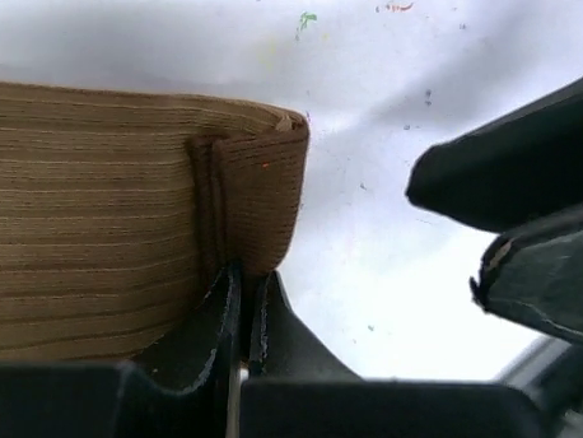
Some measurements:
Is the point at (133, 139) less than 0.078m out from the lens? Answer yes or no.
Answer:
no
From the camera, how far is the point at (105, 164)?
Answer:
Its depth is about 0.117m.
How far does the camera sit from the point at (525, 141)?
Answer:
About 0.114m.
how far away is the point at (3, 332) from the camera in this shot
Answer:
About 0.110m from the camera.
